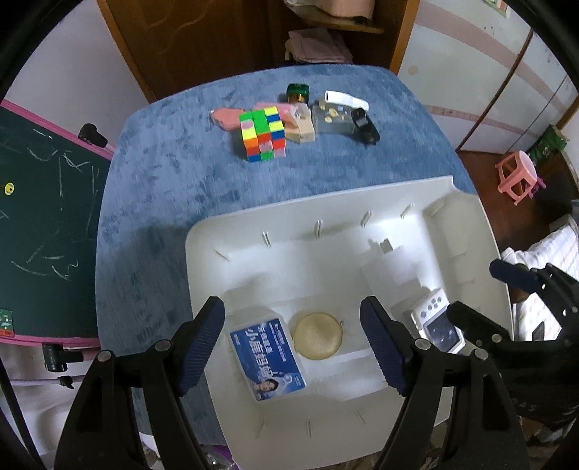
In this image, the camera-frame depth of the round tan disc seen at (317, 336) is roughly 22 centimeters.
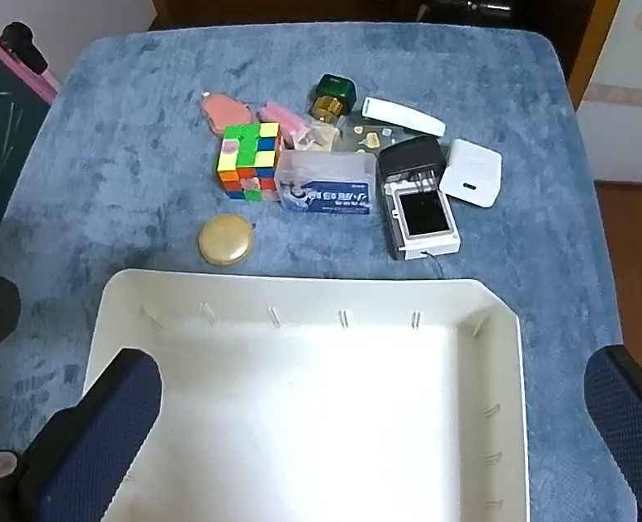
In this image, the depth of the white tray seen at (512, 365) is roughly 33 centimeters.
